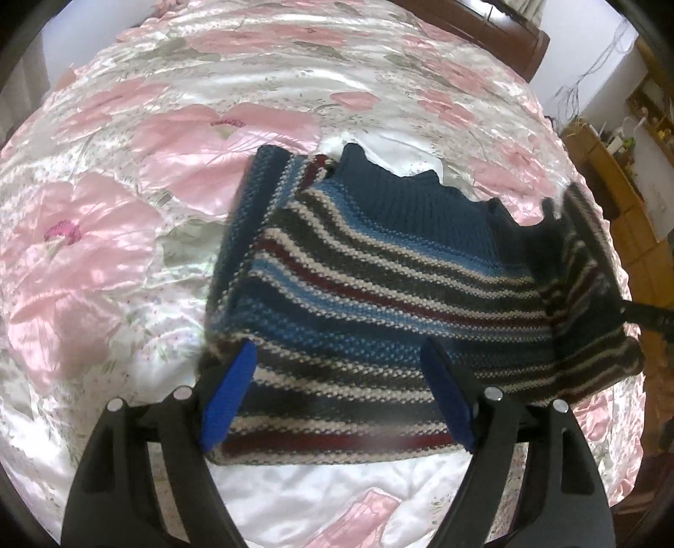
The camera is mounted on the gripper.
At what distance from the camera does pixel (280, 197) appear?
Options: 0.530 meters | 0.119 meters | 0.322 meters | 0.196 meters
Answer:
0.196 meters
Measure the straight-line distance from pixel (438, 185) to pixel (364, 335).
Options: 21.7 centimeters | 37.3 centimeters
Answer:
21.7 centimeters
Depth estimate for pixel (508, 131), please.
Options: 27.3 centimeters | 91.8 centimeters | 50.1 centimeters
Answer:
50.1 centimeters
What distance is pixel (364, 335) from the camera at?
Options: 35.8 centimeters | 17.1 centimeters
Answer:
17.1 centimeters
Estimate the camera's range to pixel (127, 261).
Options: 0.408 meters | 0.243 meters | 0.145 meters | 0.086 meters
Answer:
0.145 meters
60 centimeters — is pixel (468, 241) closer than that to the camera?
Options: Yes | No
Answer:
Yes
